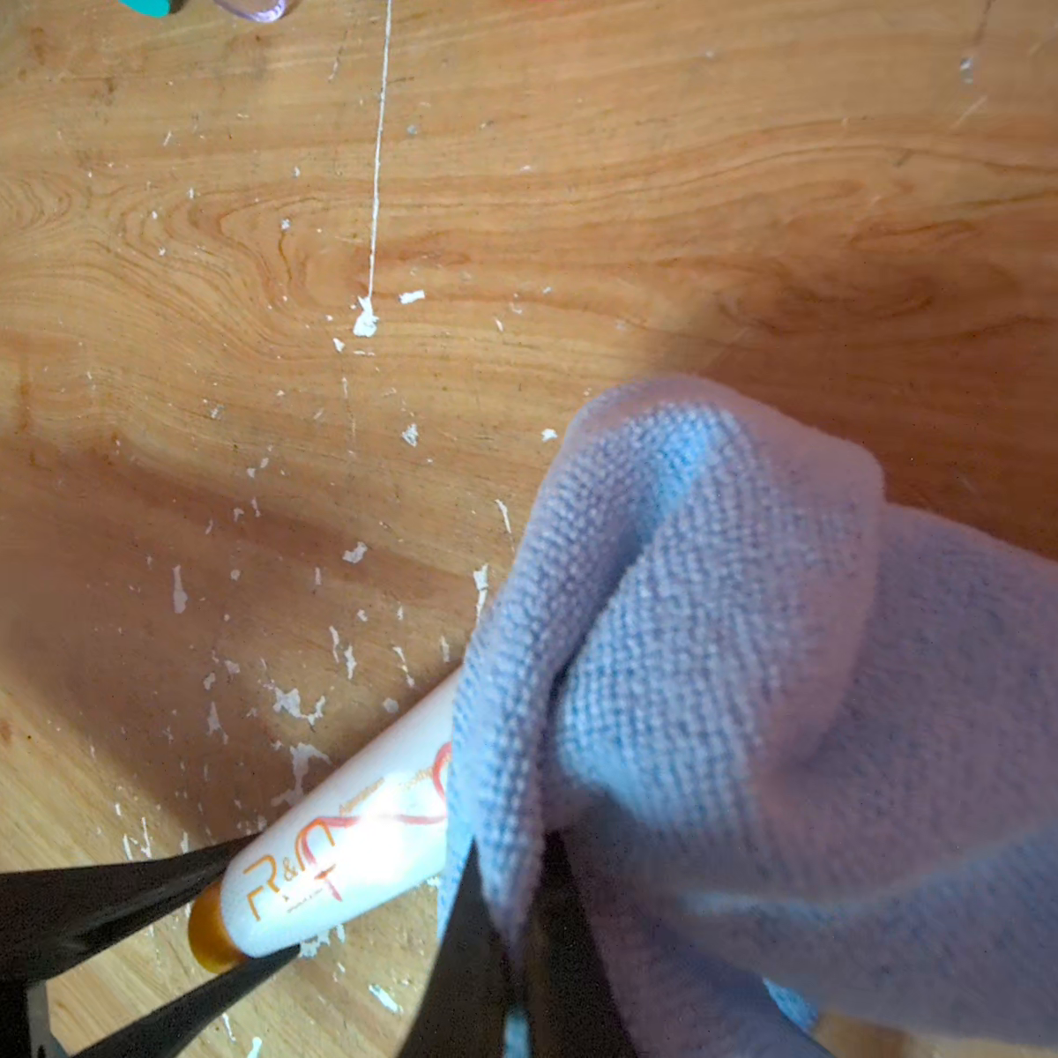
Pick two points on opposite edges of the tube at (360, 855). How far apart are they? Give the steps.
Actual size ≈ 3.7 cm
Endpoints: (309, 794), (394, 896)
Size in the image = √((394 - 309)² + (896 - 794)²) = 133 px
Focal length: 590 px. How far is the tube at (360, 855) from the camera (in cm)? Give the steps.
Distance = focal length × actual size / size in the image = 590 × 3.7 / 133 = 16.4 cm
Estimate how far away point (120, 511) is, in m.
0.28
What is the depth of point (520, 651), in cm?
8.1
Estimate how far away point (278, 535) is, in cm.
22.7
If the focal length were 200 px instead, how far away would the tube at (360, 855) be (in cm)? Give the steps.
Distance = focal length × actual size / size in the image = 200 × 3.7 / 133 = 5.6 cm
